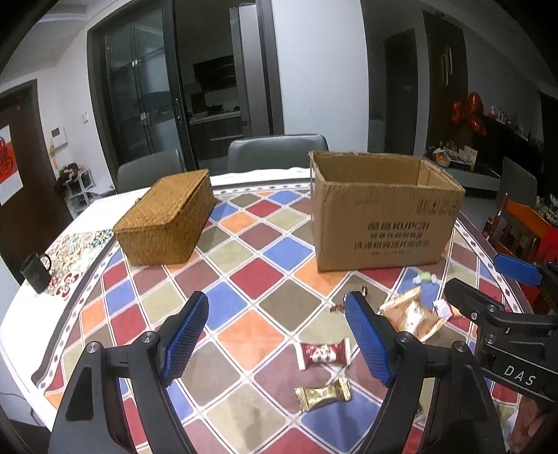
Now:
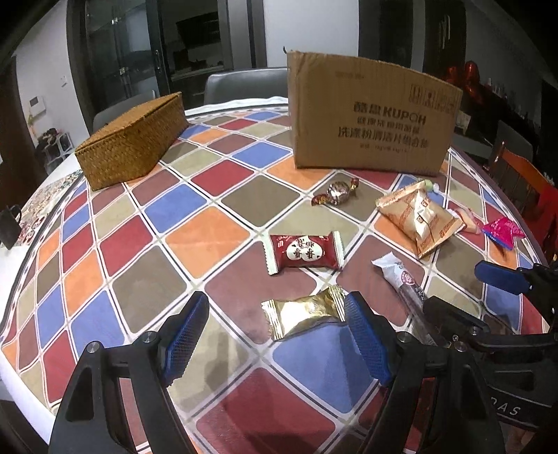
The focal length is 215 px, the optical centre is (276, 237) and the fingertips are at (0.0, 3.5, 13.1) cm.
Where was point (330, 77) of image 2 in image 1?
[350, 205]
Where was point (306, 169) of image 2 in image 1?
[326, 273]
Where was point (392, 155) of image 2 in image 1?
[398, 256]
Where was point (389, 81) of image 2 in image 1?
[399, 201]
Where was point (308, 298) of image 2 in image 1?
[325, 386]
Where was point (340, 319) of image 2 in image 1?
[345, 399]
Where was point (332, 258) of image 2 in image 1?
[342, 360]
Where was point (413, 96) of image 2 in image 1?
[419, 209]
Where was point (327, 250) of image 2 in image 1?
[339, 355]
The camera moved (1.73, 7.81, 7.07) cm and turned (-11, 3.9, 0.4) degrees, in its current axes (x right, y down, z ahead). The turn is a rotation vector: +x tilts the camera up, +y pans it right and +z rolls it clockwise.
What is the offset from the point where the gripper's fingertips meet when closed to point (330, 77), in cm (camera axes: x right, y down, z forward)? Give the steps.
In image 1: (350, 205)
Lens distortion: too large to triangulate
Depth ≈ 17.1 cm
Right of the camera ≈ 5.6 cm
Down from the camera ≈ -16.4 cm
Offset = (right, down, depth) − fingertips = (5.6, -16.4, 17.1) − (0.0, 3.5, 13.1) = (5.6, -19.9, 4.0) cm
Is that point where the fingertips would close? no
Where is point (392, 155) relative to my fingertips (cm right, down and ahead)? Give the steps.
In image 1: (398, 256)
Lens distortion: too large to triangulate
Depth ≈ 23.8 cm
Right of the camera ≈ 15.2 cm
Down from the camera ≈ -10.7 cm
Offset = (right, down, depth) − fingertips = (15.2, -10.7, 23.8) − (0.0, 3.5, 13.1) = (15.2, -14.2, 10.7) cm
Is that point where the fingertips would close? no
